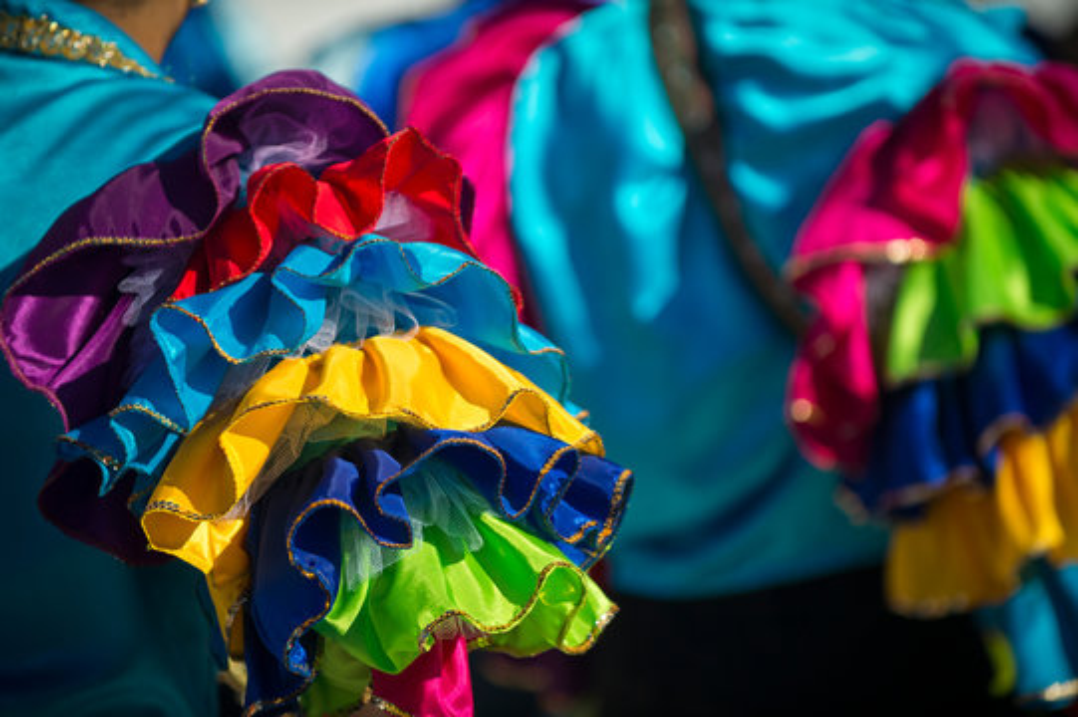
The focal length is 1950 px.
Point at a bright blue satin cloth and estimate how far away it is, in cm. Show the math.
Pixel: (291, 327)
Opposite edges: (60, 443), (503, 279)
Span in pixels = √((503 − 60)² + (443 − 279)²) = 472 px
Physical span ≈ 25.9 cm
Depth = focal length × physical span ÷ span in pixels = 1950 × 25.9 ÷ 472 = 107.0 cm
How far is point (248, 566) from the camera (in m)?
1.09
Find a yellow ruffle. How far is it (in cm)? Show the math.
Pixel: (337, 409)
Opposite edges: (142, 520), (501, 365)
Span in pixels = √((501 − 142)² + (520 − 365)²) = 391 px
Physical span ≈ 21.3 cm
Depth = focal length × physical span ÷ span in pixels = 1950 × 21.3 ÷ 391 = 106.2 cm
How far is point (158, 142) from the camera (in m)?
1.16
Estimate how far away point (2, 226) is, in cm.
114.8
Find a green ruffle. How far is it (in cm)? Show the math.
Pixel: (467, 598)
Opposite edges: (319, 622), (598, 590)
Span in pixels = √((598 − 319)² + (622 − 590)²) = 281 px
Physical span ≈ 15.3 cm
Depth = focal length × physical span ÷ span in pixels = 1950 × 15.3 ÷ 281 = 106.2 cm
